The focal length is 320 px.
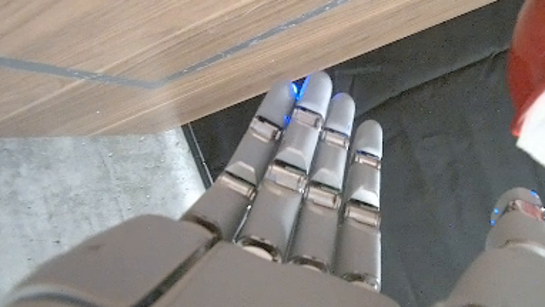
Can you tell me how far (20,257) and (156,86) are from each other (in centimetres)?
28.3

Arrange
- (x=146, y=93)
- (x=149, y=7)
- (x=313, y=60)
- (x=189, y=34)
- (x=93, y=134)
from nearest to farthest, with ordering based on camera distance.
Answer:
(x=149, y=7) < (x=189, y=34) < (x=146, y=93) < (x=313, y=60) < (x=93, y=134)

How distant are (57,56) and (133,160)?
0.387m

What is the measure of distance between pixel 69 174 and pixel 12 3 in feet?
1.282

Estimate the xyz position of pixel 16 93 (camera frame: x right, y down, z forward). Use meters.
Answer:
(-0.256, -0.052, 0.395)

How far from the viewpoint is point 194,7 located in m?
0.313

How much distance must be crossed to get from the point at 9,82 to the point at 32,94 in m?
0.045

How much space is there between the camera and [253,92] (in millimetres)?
667

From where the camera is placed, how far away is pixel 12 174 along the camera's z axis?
524 millimetres

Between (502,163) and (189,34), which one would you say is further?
(502,163)

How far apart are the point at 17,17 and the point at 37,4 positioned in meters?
0.021

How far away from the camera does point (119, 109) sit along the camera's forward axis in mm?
535

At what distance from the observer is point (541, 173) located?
0.489 metres

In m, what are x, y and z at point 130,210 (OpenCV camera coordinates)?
(-0.263, 0.105, 0.663)

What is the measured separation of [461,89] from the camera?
543mm

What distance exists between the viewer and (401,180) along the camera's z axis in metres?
0.602

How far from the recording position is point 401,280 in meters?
0.617

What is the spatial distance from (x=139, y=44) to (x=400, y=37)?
1.436 feet

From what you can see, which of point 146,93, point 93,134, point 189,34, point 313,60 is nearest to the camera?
point 189,34

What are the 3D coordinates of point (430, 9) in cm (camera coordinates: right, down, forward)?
(24.1, -20.3, 47.1)

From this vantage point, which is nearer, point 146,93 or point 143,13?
point 143,13

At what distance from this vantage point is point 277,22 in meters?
0.385
